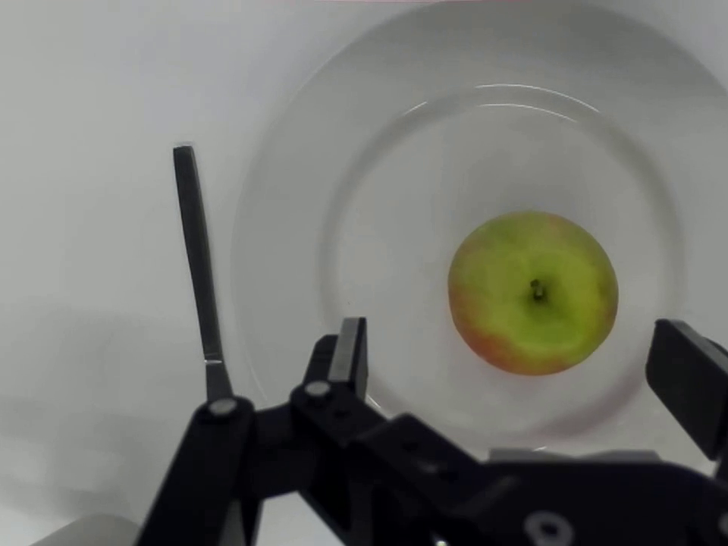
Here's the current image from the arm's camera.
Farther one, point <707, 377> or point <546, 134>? point <546, 134>
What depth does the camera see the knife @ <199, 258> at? about 11.1 inches
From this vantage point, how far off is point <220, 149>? about 11.0 inches
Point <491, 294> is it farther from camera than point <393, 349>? no
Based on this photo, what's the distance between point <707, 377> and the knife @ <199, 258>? about 9.3 inches
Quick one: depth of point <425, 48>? about 9.4 inches
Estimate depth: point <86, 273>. about 11.5 inches
